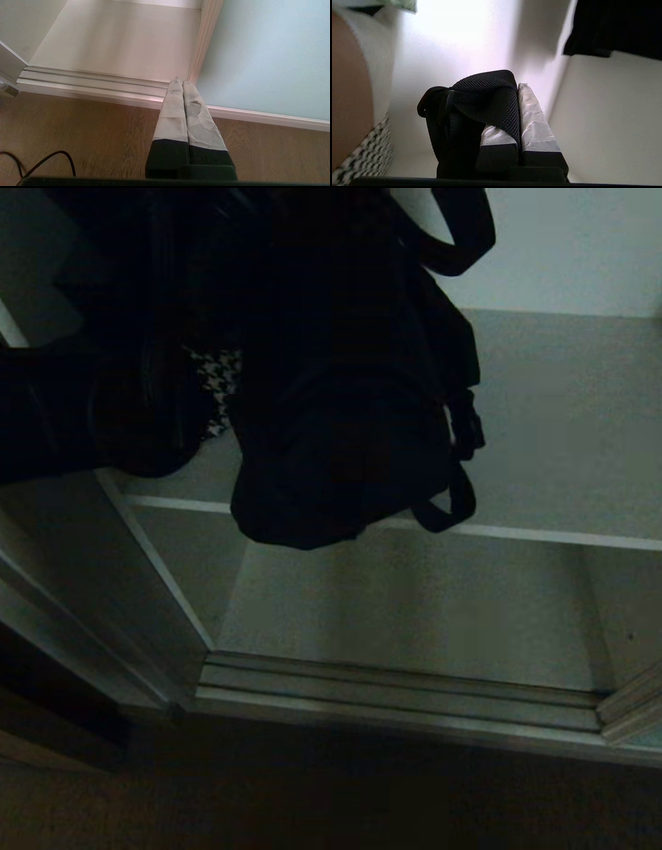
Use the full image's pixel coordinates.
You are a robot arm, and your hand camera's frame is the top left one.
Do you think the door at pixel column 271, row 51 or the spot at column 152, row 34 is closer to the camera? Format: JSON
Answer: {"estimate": "door at pixel column 271, row 51"}
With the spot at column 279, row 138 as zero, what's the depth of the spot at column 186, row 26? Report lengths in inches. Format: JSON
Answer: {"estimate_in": 5.6}
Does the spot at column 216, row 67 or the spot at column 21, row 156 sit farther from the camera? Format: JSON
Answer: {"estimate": "spot at column 21, row 156"}
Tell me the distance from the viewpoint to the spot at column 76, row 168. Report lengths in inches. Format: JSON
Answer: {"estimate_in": 24.0}
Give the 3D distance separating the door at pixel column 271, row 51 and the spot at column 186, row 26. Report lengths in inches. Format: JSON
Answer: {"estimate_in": 21.1}
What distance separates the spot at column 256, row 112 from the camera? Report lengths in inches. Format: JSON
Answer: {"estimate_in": 26.2}
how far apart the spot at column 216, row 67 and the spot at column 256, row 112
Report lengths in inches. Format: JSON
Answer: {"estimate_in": 13.5}
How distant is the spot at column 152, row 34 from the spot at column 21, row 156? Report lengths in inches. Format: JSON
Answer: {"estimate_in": 29.2}
